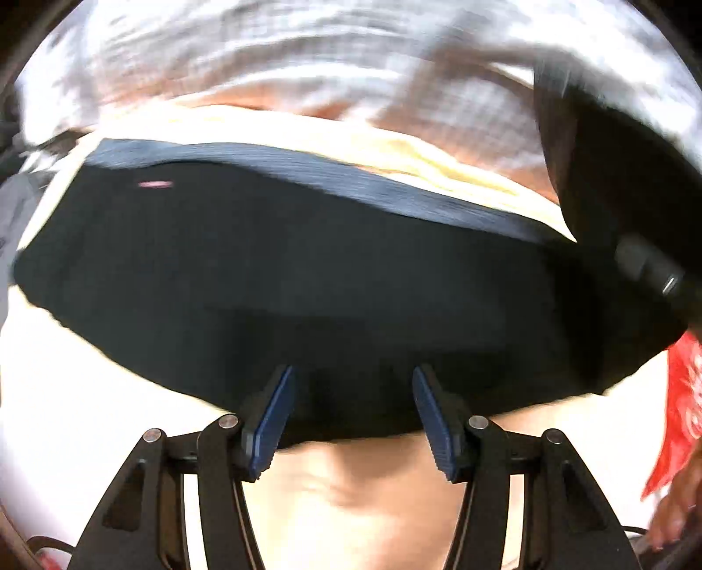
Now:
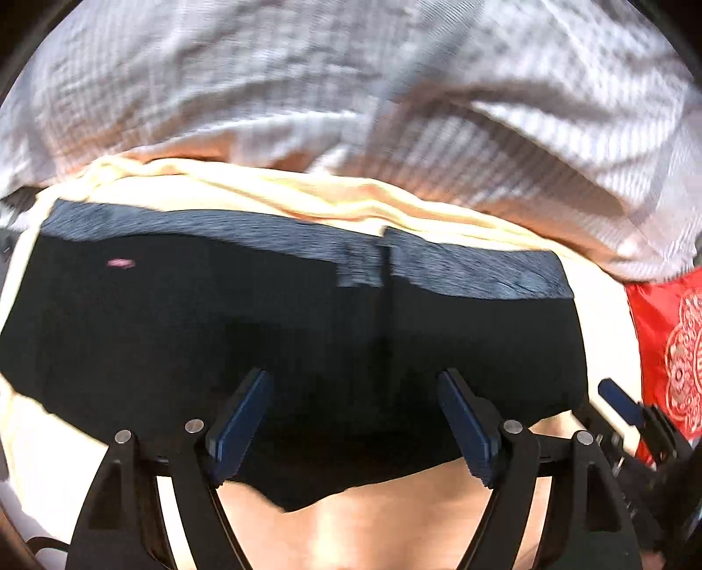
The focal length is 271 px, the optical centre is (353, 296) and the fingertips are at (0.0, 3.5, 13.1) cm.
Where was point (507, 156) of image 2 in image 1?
[529, 118]
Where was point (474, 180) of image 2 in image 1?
[499, 143]
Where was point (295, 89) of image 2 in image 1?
[339, 46]
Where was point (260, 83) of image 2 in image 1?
[307, 39]
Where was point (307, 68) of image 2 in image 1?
[352, 29]
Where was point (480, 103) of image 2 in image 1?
[505, 66]
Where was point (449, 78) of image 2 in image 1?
[479, 43]
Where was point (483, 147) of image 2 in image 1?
[508, 110]
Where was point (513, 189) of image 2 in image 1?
[536, 154]
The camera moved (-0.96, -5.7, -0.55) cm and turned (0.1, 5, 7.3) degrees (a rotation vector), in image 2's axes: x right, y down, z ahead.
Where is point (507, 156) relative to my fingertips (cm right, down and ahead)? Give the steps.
Same point in image 1: (529, 118)
Lens distortion: too large to triangulate
Depth by eye ≈ 19.1 cm
Right of the camera ≈ 13.8 cm
Down from the camera ≈ -12.6 cm
From the fingertips = (right, down, depth) - fingertips = (13.8, -12.6, 19.1) - (0.0, 3.5, 13.1) = (13.8, -16.1, 6.0) cm
Is that point where the fingertips would close? no
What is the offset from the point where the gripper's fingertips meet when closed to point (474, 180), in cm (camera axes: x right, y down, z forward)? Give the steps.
Same point in image 1: (499, 143)
Lens distortion: too large to triangulate
Depth by eye ≈ 22.7 cm
Right of the camera ≈ 11.8 cm
Down from the camera ≈ -11.2 cm
From the fingertips = (right, down, depth) - fingertips = (11.8, -11.2, 22.7) - (0.0, 3.5, 13.1) = (11.8, -14.7, 9.6) cm
Is that point where the fingertips would close? no
